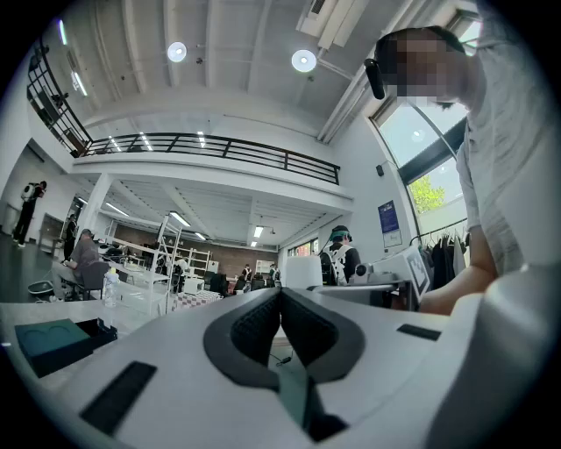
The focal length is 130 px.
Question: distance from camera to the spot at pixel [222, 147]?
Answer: Around 250.8 centimeters.

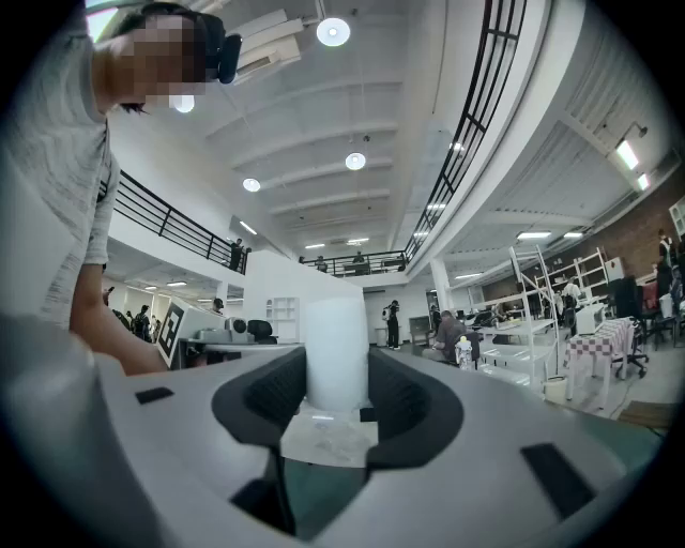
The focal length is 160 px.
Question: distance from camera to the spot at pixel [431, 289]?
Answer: Around 667.4 centimeters.

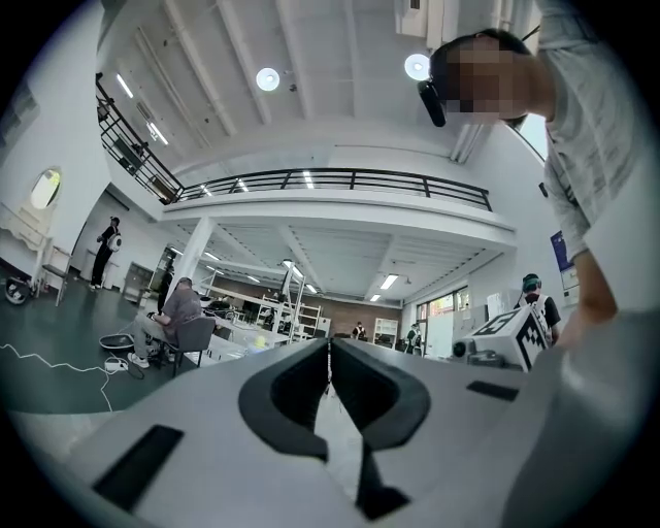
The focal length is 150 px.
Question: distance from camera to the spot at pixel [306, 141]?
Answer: Around 333.4 centimeters.

